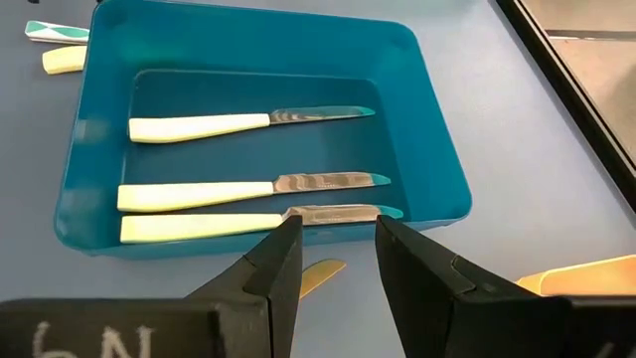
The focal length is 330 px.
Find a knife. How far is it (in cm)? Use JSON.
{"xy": [142, 198], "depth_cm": 22.9}
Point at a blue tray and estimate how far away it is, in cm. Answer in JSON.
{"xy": [186, 59], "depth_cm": 28.7}
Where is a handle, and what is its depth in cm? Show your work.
Position in the image: (182, 128)
Endpoints: (129, 131), (267, 125)
Size in the image = sqrt((267 - 129)**2 + (131 - 125)**2) = 138 px
Actual size ~ 10.8 cm
Depth = focal length * actual size / size in the image = 330 * 10.8 / 138 = 25.8 cm
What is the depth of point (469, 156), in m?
0.335
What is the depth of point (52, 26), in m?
0.280
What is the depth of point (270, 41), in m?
0.284
